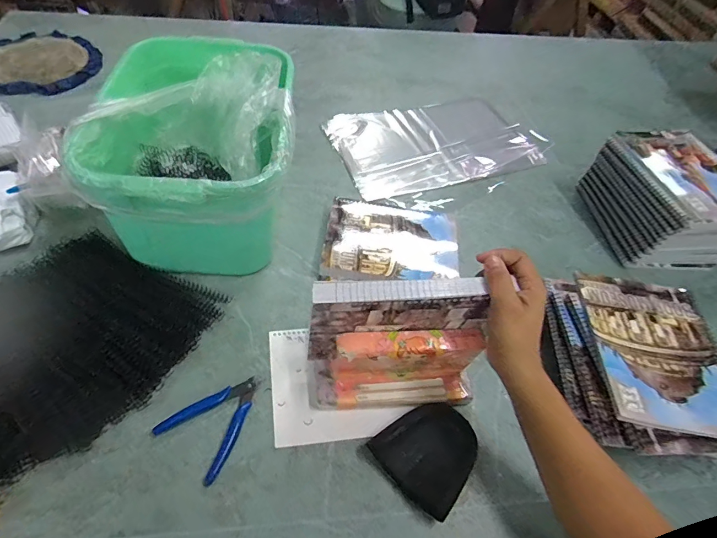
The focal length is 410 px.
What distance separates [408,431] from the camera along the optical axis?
46.8 cm

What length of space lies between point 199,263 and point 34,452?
10.83 inches

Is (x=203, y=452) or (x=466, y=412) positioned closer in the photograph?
(x=203, y=452)

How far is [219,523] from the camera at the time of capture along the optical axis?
1.321 ft

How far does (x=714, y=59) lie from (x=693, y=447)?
1.340 m

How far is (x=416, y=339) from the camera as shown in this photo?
1.410 ft

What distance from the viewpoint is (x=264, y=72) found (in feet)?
1.864

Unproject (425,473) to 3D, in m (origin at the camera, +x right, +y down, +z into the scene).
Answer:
(0.071, 0.221, 0.452)

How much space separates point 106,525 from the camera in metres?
0.389

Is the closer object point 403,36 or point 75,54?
point 75,54

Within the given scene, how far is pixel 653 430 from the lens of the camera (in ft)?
1.522

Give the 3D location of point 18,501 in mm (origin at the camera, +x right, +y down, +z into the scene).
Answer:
(-340, 232, 385)

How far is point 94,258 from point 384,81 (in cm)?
74.3

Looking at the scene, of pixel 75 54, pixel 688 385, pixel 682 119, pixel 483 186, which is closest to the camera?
pixel 688 385

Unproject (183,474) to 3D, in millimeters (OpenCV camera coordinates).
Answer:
(-187, 219, 424)

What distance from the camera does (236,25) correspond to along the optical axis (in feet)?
3.850

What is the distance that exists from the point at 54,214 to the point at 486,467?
0.696 m

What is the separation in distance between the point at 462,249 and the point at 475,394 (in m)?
0.236

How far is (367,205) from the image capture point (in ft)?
2.256

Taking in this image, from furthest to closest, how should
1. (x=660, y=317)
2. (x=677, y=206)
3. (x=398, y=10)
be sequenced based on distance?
(x=398, y=10) → (x=677, y=206) → (x=660, y=317)

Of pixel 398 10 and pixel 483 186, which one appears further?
pixel 398 10

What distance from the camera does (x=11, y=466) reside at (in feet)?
1.297

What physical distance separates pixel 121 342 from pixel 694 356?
689mm
